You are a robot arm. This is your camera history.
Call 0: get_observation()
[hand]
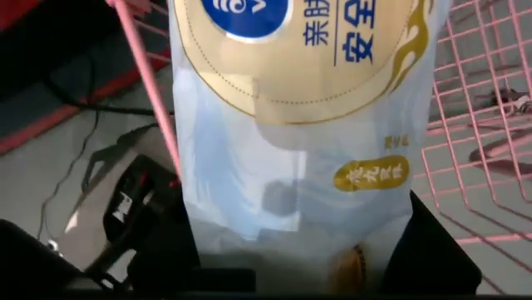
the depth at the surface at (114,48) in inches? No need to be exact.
~34 inches
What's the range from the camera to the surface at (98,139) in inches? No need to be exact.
~44 inches
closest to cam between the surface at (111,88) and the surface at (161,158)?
the surface at (161,158)
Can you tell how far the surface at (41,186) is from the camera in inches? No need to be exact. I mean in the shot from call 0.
~50 inches
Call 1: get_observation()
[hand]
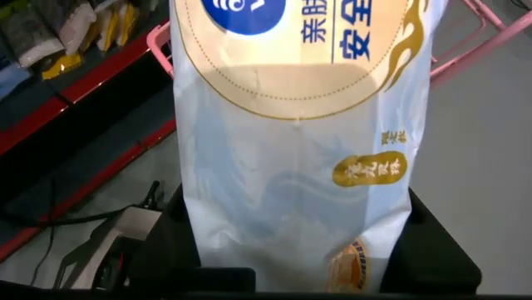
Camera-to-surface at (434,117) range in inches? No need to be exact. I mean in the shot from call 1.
~46 inches
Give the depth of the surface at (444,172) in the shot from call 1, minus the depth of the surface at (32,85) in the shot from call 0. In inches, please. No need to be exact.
7 inches
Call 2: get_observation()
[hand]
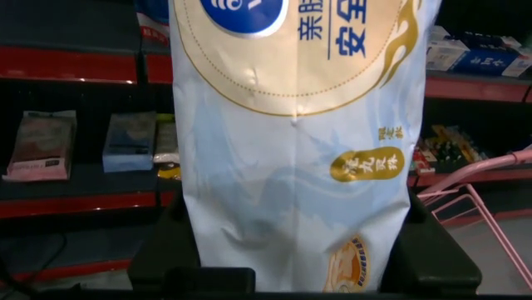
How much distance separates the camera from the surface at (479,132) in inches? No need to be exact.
~44 inches
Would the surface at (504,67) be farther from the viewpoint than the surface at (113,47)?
yes
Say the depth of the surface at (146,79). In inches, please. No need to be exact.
~16 inches
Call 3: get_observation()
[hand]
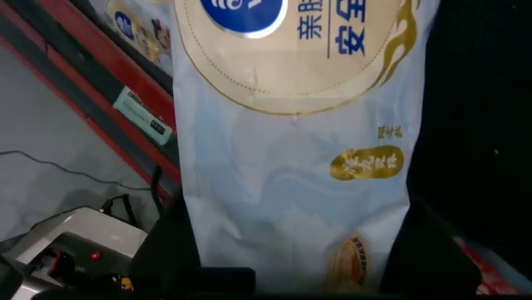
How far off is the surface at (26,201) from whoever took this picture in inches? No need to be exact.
~42 inches
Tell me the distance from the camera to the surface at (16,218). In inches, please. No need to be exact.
~41 inches
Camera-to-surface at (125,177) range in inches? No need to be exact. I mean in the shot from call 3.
~46 inches
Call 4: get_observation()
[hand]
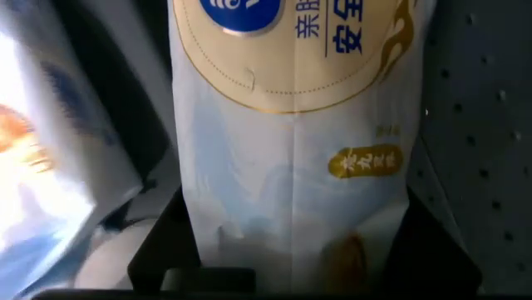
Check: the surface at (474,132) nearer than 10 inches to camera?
yes
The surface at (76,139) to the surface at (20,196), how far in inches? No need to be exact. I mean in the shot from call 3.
~12 inches
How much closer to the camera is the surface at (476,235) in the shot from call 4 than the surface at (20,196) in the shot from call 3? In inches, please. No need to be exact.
35 inches
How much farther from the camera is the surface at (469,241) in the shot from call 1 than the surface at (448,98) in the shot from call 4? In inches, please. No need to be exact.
37 inches
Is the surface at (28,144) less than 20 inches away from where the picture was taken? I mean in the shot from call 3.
no
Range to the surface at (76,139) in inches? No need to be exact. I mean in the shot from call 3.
~46 inches
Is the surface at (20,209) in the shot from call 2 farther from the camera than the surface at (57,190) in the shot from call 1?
no
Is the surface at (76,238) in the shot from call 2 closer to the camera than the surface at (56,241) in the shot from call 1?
yes
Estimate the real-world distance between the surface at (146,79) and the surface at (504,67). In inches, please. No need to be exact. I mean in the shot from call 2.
~29 inches
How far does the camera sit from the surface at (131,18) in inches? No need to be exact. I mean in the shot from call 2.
~17 inches
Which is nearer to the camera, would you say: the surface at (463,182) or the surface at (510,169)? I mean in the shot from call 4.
the surface at (510,169)
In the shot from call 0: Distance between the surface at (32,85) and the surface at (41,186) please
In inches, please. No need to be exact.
~21 inches
